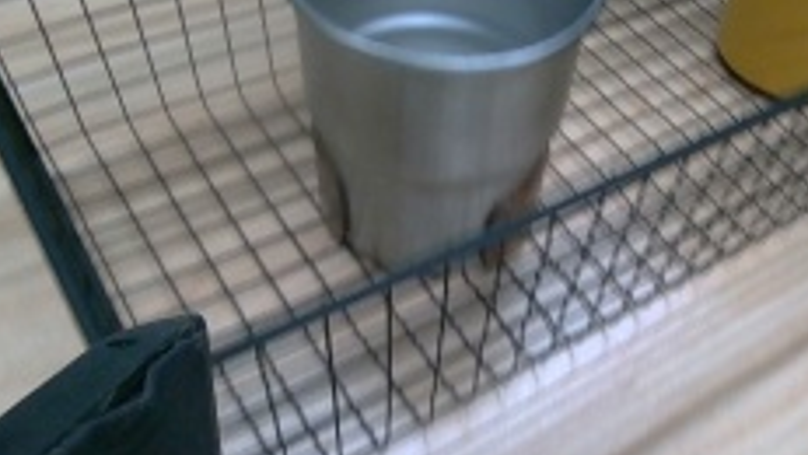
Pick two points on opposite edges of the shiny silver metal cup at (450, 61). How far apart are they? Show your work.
Real span: about 6.8 cm
Opposite edges: (305, 90), (580, 37)
Apparent span = sqrt((580 - 305)^2 + (90 - 37)^2) = 280 px
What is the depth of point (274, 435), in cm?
19.8
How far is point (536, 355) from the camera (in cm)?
22.2
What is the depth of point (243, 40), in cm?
28.5
